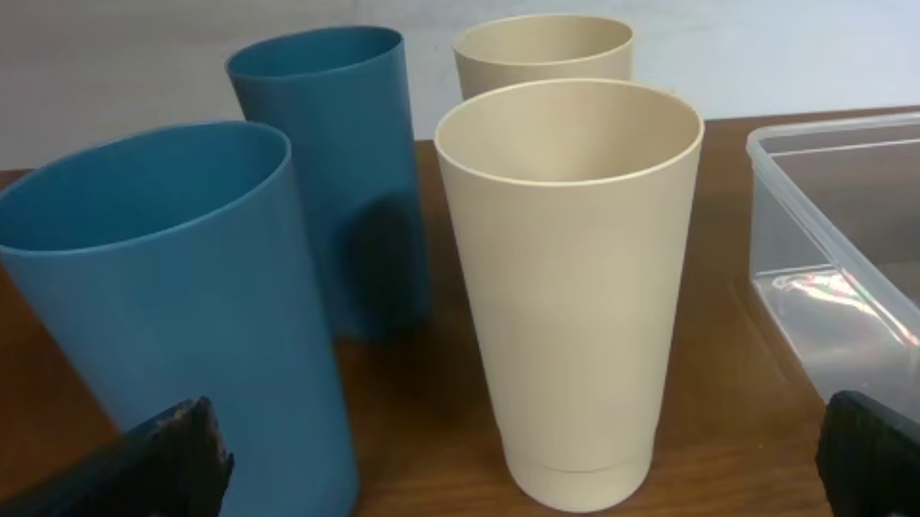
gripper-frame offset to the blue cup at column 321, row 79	9 cm to the left, 0 cm up, 21 cm forward
